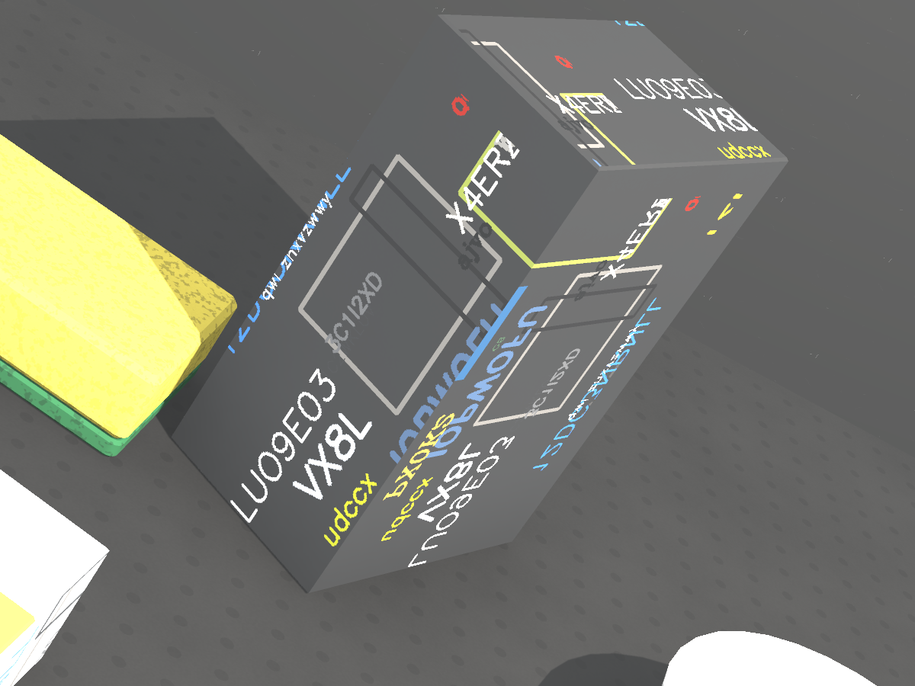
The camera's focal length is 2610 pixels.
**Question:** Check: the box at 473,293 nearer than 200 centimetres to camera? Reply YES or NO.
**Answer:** YES

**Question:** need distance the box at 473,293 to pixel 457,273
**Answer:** Close to 0.7 centimetres.

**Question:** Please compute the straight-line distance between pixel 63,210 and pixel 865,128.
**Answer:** Around 49.6 centimetres, point to point.

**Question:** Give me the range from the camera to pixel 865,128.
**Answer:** I'd say 114.4 centimetres.

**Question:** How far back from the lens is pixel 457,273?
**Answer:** The depth is 67.8 centimetres.

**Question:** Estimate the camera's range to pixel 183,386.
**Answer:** Maybe 76.3 centimetres.

